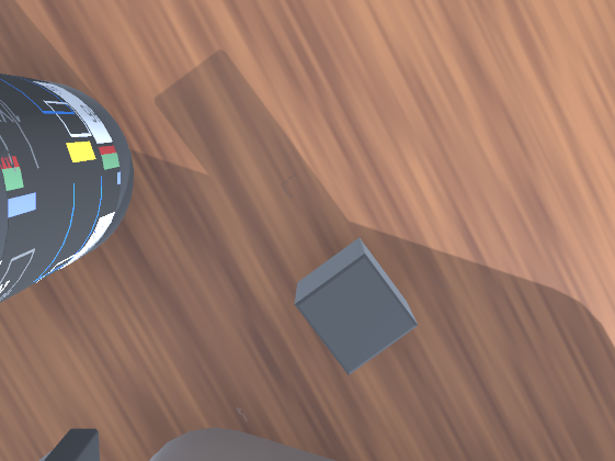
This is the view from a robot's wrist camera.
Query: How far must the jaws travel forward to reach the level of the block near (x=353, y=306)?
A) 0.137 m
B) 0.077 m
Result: B
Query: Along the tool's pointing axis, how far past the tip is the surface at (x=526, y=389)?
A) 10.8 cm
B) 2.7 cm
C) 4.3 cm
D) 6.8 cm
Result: A
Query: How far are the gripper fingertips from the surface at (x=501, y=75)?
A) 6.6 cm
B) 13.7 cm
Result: B
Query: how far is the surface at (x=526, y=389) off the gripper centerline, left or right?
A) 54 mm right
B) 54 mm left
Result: A
